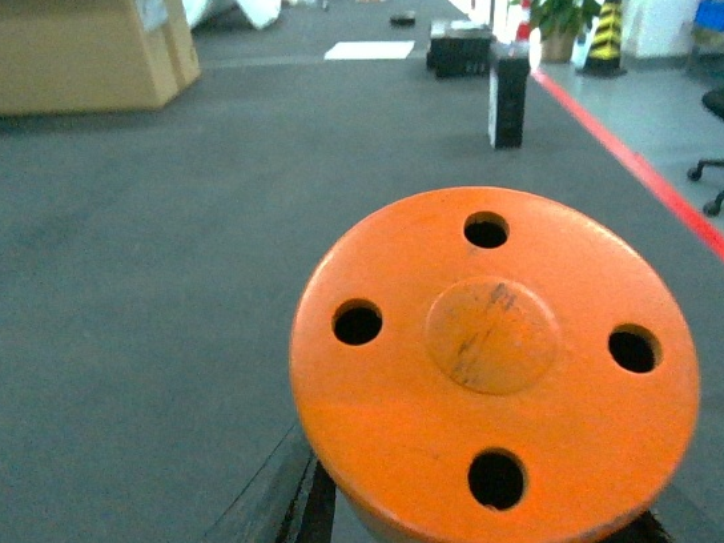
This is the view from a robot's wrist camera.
Give me the depth of the round orange cap seen at (493,371). Tell me briefly.

0.062 m, roughly.

How much distance separates the camera from pixel (8,521)? Tell me briefly.

0.336 m, roughly.

Estimate the camera's range to pixel (530,140). Tell me briefly.

Approximately 0.825 m.

What's the range from the camera to pixel (526,265)? Answer in a sentence.

I'd estimate 0.066 m.

Could you work out the distance between the round orange cap seen at (493,371) and pixel (711,316)? Answer in a sentence.

The distance is about 0.482 m.

Depth reading at pixel (201,186)? Tell me briefly.

0.755 m from the camera.

Has pixel (242,374) got more than 0.2 m of space between it and the camera? Answer yes or no.

Yes.

